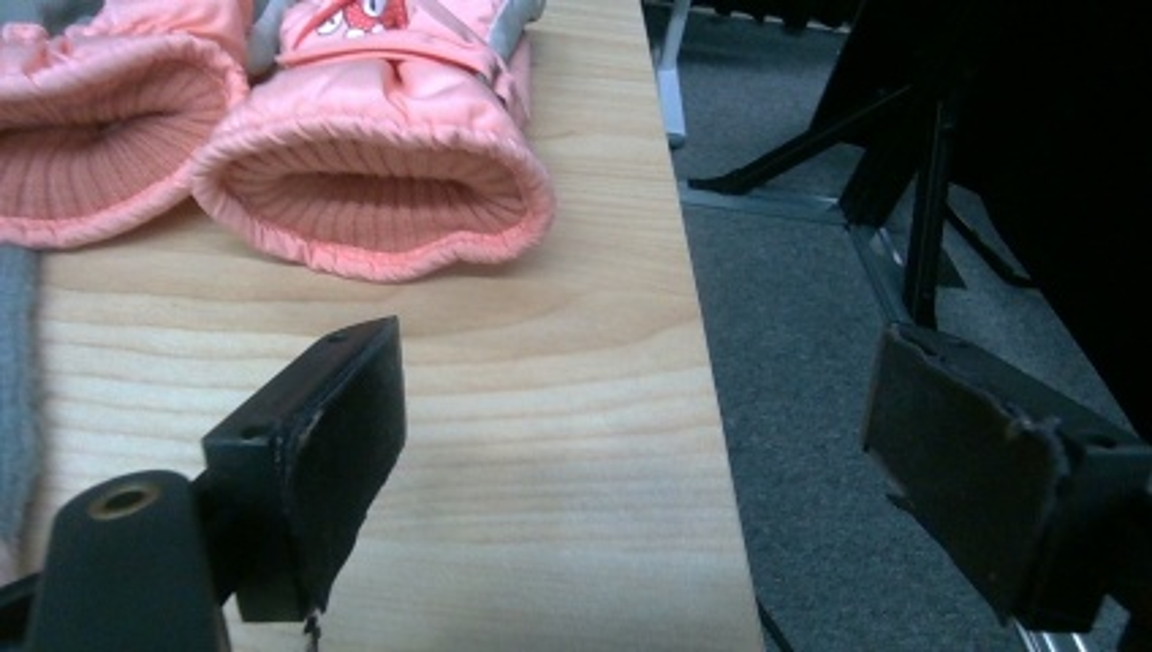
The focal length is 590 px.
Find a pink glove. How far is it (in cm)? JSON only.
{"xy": [373, 175], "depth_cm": 17.2}
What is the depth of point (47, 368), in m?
0.152
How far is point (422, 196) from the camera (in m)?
0.176
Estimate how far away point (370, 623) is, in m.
0.123
